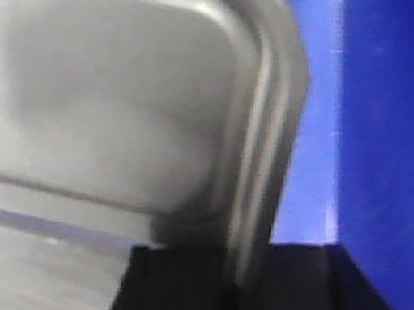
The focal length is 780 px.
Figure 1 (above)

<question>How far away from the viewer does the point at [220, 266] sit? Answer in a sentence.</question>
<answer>The estimated depth of the point at [220, 266] from the camera is 108 mm.</answer>
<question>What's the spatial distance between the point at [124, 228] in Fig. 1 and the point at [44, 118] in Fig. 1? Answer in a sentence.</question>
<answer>The point at [124, 228] in Fig. 1 and the point at [44, 118] in Fig. 1 are 22 mm apart.</answer>
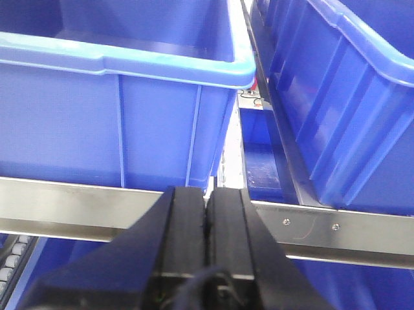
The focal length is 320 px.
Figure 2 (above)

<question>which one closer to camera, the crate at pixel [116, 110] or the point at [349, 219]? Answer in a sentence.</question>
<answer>Between the crate at pixel [116, 110] and the point at [349, 219], the one more in the foreground is the crate at pixel [116, 110].</answer>
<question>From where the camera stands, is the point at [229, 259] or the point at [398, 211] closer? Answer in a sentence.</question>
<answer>Between the point at [229, 259] and the point at [398, 211], the one closer to the camera is the point at [229, 259].</answer>
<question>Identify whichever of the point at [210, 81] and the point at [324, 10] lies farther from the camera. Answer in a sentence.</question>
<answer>As for the point at [210, 81] and the point at [324, 10], the farther away is the point at [324, 10].</answer>
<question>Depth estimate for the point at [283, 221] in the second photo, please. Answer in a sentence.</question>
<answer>The point at [283, 221] in the second photo sits 360 mm from the camera.</answer>
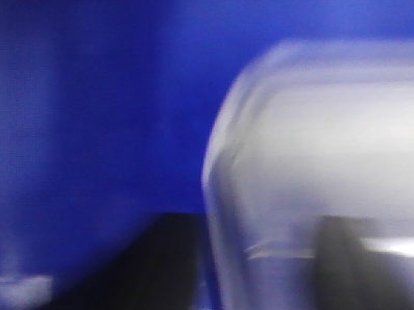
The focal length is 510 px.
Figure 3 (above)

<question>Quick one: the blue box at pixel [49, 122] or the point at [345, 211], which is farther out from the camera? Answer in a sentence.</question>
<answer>Of the point at [345, 211] and the blue box at pixel [49, 122], the one sitting further away is the blue box at pixel [49, 122].</answer>
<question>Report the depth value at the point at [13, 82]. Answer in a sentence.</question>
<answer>From the viewpoint of this photo, the point at [13, 82] is 240 mm away.</answer>
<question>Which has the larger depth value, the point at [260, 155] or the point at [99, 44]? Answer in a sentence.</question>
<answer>As for the point at [260, 155] and the point at [99, 44], the farther away is the point at [99, 44].</answer>
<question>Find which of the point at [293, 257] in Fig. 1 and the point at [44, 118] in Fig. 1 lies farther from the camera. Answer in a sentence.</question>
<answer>Depth comparison of the point at [293, 257] in Fig. 1 and the point at [44, 118] in Fig. 1: the farther is the point at [44, 118] in Fig. 1.</answer>
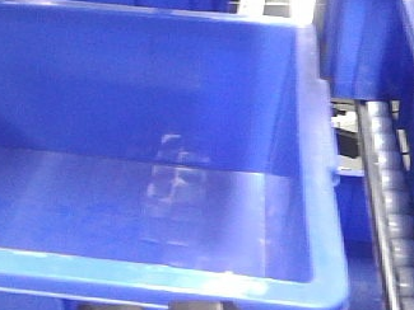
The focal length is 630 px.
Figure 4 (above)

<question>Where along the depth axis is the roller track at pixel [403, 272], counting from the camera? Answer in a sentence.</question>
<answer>From where the picture was taken, the roller track at pixel [403, 272] is about 566 mm away.</answer>
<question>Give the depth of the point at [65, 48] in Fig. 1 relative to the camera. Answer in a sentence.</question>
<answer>Seen from the camera, the point at [65, 48] in Fig. 1 lies at a depth of 122 mm.</answer>
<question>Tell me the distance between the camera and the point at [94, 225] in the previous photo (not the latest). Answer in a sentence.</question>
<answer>The point at [94, 225] in the previous photo (not the latest) lies at roughly 216 mm from the camera.</answer>
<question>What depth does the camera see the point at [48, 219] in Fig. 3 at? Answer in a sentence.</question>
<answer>From the lens, the point at [48, 219] in Fig. 3 is about 227 mm away.</answer>
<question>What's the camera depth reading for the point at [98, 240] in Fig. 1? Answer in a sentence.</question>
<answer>The z-distance from the camera to the point at [98, 240] in Fig. 1 is 133 mm.</answer>
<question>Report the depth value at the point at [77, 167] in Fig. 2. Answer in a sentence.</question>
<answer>The scene depth at the point at [77, 167] in Fig. 2 is 328 mm.</answer>
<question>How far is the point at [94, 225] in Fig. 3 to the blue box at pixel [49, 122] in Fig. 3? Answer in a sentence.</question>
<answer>From the point at [94, 225] in Fig. 3 to the blue box at pixel [49, 122] in Fig. 3 it is 53 mm.</answer>
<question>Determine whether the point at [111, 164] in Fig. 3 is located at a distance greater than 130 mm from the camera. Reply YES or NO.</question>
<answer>YES</answer>
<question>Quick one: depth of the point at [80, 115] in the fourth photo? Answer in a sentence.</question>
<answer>The distance from the camera to the point at [80, 115] in the fourth photo is 660 mm.</answer>
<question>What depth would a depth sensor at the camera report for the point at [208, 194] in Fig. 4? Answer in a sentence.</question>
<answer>Along the camera's viewing axis, the point at [208, 194] in Fig. 4 is 634 mm out.</answer>
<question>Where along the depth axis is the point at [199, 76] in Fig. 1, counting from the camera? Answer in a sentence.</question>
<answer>Measured from the camera, the point at [199, 76] in Fig. 1 is 118 mm away.</answer>
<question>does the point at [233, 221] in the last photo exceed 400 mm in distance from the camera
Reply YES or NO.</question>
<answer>YES</answer>
